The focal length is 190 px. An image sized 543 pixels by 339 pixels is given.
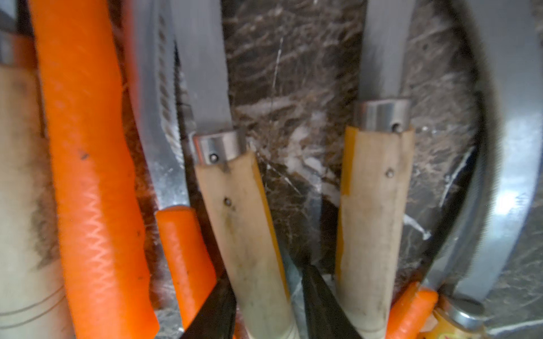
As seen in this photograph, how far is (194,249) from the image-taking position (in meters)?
0.08

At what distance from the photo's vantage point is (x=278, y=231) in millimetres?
89

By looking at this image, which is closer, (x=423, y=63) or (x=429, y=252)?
(x=423, y=63)

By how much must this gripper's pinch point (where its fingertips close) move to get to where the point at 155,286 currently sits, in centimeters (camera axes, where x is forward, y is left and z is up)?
(0.2, 6.0, -0.6)

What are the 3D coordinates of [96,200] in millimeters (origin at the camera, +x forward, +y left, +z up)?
(63, 58, -10)

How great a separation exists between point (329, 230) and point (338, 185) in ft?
0.07

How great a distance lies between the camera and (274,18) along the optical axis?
2.40 inches

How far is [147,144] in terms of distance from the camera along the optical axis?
6.9cm

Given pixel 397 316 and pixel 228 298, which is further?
pixel 397 316

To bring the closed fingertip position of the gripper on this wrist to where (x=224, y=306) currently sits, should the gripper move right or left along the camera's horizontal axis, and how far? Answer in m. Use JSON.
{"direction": "left", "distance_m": 0.018}

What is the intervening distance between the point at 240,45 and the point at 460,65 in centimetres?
7.8

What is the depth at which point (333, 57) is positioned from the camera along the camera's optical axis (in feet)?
0.21

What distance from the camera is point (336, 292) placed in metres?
0.09

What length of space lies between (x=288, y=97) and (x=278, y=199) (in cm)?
4.0

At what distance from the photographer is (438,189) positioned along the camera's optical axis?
0.279ft

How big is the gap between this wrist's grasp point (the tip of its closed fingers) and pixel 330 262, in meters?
0.03

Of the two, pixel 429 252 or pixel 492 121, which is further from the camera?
pixel 429 252

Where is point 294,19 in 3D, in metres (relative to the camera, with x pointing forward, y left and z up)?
(0.061, -0.008, 0.045)

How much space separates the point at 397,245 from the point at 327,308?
1.28 inches

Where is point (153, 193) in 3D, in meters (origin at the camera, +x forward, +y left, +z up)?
(0.080, 0.050, -0.010)

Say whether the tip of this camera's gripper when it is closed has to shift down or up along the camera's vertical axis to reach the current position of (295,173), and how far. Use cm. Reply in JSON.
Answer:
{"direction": "up", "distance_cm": 4.9}

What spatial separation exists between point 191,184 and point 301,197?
0.05 meters

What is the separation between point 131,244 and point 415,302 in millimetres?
135

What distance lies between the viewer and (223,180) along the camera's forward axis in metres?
0.06

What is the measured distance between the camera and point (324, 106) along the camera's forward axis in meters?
0.07
